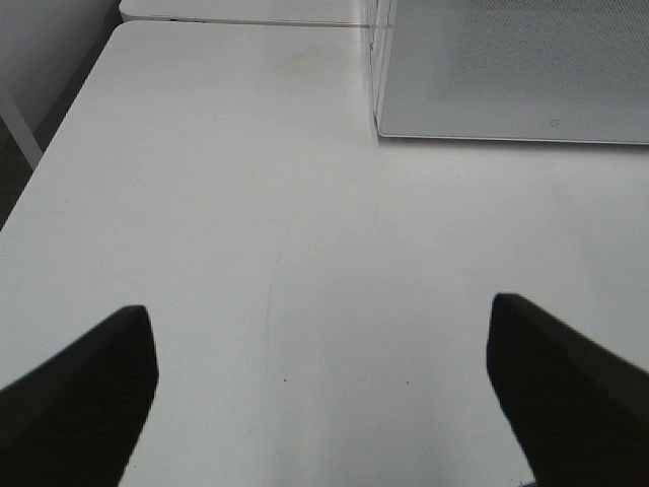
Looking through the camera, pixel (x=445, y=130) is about 532mm away.
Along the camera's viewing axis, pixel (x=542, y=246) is 459mm out.
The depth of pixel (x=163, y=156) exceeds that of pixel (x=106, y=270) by 96mm.
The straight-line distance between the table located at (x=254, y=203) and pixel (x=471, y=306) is 222mm.
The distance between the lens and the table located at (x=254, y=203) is 490mm.
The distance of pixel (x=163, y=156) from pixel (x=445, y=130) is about 300mm.
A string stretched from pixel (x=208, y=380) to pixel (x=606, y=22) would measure 446mm.
